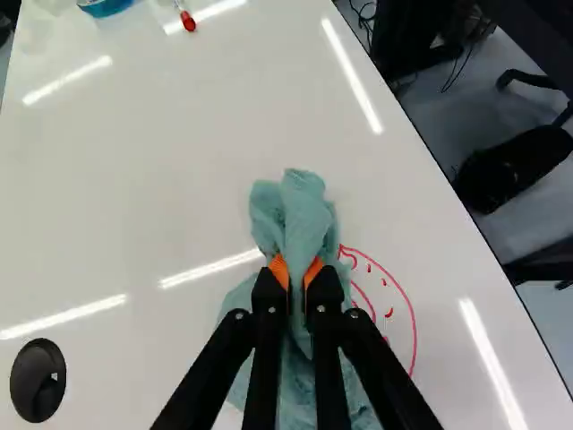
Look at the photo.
Which sits further from the lens, pixel (270, 109) or the green towel at (312, 219)?
(1) pixel (270, 109) (2) the green towel at (312, 219)

1

pixel (522, 167) or pixel (483, 388) nearer to camera
(1) pixel (483, 388) (2) pixel (522, 167)

1

Camera distance of pixel (188, 267)?
(1) 4.4 inches (2) 9.0 inches

2

Between pixel (302, 293) and pixel (449, 17), which is nearer the lens?
(1) pixel (449, 17) (2) pixel (302, 293)

2

how far apart the green towel at (312, 219) and pixel (487, 409)
(1) 1.9 inches (2) 8.4 inches (3) 5.1 inches (4) 3.1 inches

2

Pixel (487, 409) — depth?
(1) 3.7 inches (2) 12.2 inches (3) 6.7 inches (4) 22.1 inches

3

Calculate the distance from pixel (302, 293) to pixel (270, 109).
(1) 17.8 inches (2) 9.1 inches

2

